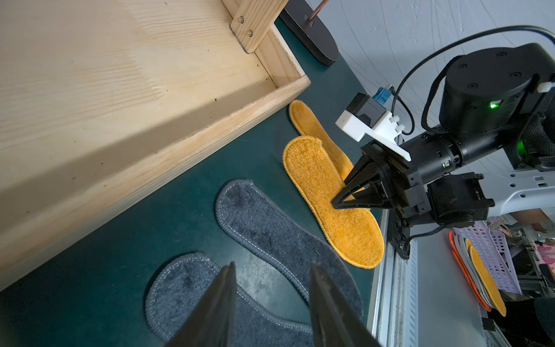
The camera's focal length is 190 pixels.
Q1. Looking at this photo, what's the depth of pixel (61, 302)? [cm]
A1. 12.7 centimeters

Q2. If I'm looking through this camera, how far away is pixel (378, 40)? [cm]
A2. 54.7 centimeters

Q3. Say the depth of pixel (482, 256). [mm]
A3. 658 millimeters

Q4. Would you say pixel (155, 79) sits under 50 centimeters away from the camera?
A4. Yes

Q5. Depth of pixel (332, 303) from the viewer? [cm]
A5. 6.9 centimeters

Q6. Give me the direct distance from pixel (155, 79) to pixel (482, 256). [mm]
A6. 1018 millimeters

